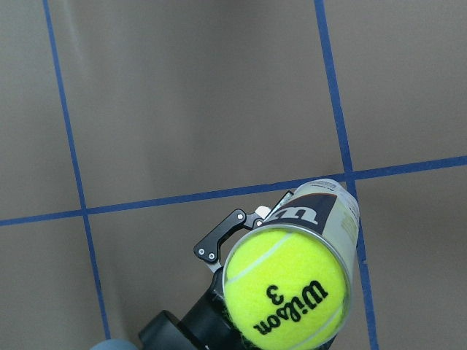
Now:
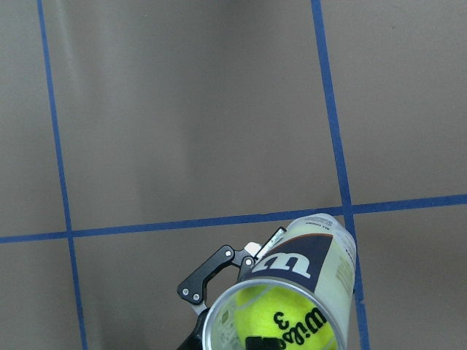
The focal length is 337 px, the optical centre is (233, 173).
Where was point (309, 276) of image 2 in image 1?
[316, 223]
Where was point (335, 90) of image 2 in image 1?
[335, 61]
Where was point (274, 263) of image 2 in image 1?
[284, 214]
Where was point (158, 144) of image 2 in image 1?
[166, 122]
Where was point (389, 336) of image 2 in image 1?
[390, 292]
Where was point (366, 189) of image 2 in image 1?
[367, 155]
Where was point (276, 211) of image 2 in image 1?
[281, 180]
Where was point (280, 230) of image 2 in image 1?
[288, 194]
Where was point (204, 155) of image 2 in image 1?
[211, 130]
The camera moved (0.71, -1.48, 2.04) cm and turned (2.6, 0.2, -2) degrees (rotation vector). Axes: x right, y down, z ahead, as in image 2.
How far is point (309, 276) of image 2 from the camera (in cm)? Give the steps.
Same point in image 1: (316, 223)
Lens distortion: small
With the camera's turn undone = (316, 223) rotated by (-2.6, -0.2, 2) degrees = (313, 242)
Parallax in y = 242 − 276 = -34 px
Pixels from centre = 242 − 173 = 69 px
Depth = (focal length × move down − pixels from centre × move ahead) ÷ parallax = (337 × (-1.48) − 69 × 2.04) ÷ (-34) = (-498.76 − 140.76) ÷ (-34) = -639.52 ÷ (-34) = 18.8 cm
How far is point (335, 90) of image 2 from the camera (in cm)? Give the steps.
Same point in image 1: (335, 61)
Lens distortion: small
With the camera's turn undone = (335, 61) rotated by (-2.6, -0.2, 2) degrees = (336, 81)
Parallax in y = 81 − 90 = -9 px, too small to triangulate
Depth by eye ≈ 37.6 cm
